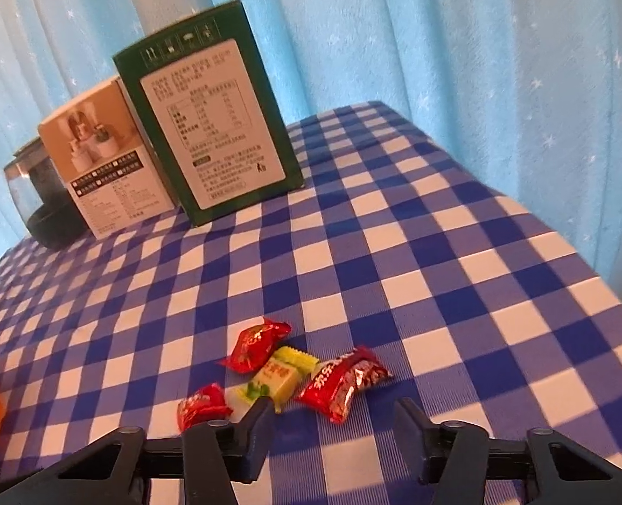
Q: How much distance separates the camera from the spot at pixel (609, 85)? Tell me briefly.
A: Along the camera's viewing axis, the spot at pixel (609, 85) is 0.503 m out.
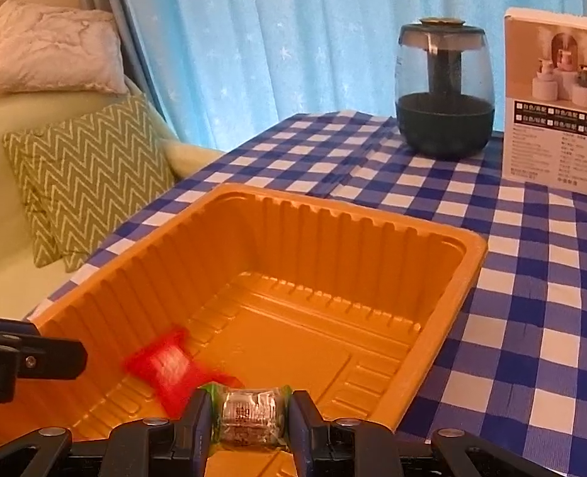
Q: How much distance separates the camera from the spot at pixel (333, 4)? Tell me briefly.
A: Along the camera's viewing axis, the spot at pixel (333, 4) is 0.878 m out.
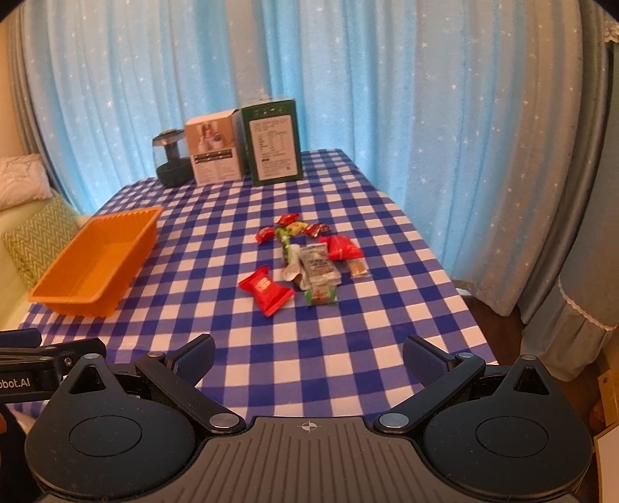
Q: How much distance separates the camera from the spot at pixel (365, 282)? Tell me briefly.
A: Along the camera's viewing axis, the spot at pixel (365, 282) is 0.395 m out.
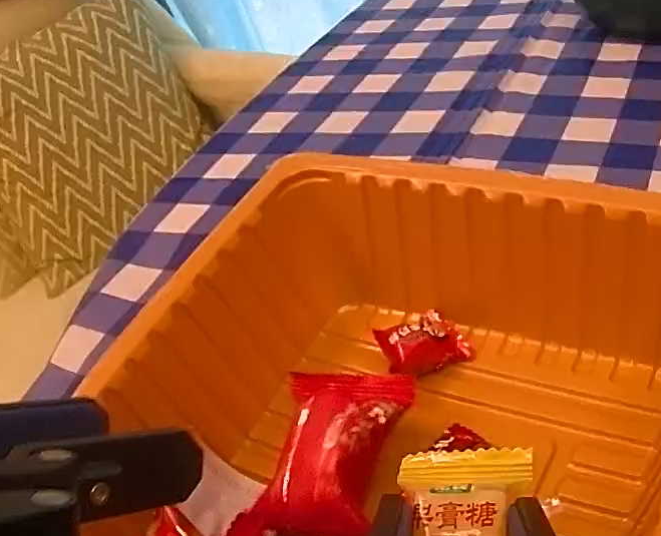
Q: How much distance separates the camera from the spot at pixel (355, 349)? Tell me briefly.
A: Along the camera's viewing axis, the spot at pixel (355, 349) is 0.326 m out.
